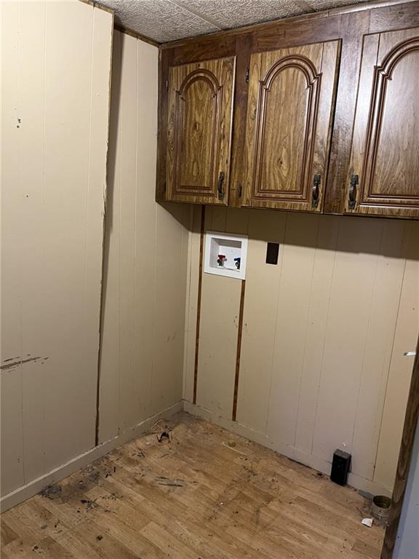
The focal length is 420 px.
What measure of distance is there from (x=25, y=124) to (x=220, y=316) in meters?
1.51

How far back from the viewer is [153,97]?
2.31 metres

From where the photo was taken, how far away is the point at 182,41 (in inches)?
85.8

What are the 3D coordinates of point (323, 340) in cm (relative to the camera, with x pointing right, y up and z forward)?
(61, -32, 224)

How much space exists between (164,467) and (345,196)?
1.68 metres

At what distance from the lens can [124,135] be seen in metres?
2.20

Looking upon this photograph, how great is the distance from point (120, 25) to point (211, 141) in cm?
70

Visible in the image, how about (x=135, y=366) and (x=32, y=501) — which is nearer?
(x=32, y=501)

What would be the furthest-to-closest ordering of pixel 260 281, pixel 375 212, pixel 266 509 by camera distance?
pixel 260 281
pixel 266 509
pixel 375 212

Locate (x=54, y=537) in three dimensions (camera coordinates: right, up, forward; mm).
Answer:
(-660, -1095, 1787)

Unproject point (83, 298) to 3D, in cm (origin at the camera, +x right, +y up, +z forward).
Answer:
(-62, -9, 207)

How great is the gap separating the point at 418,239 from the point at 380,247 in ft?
0.55

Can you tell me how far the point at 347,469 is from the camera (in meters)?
2.20

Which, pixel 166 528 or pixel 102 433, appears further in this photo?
pixel 102 433

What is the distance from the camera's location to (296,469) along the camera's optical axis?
2336 mm

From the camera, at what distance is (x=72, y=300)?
2.02m

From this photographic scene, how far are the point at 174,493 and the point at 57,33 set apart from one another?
2158 mm

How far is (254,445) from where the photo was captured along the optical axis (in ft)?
8.34

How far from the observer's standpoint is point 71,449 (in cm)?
218

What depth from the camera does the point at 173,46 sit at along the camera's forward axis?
7.29 feet

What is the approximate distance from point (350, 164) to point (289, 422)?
4.82 feet

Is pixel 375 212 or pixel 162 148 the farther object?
pixel 162 148

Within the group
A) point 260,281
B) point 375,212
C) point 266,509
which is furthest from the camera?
point 260,281
